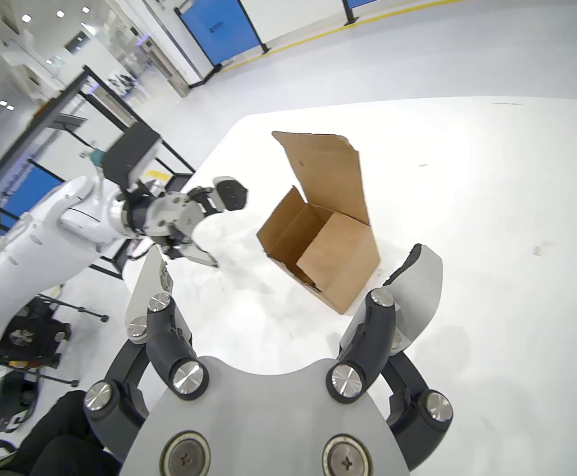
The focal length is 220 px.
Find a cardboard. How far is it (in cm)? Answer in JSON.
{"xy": [321, 240], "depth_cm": 20.6}
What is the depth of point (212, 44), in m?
3.22
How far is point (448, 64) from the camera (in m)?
1.28
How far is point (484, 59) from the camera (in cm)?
115.6
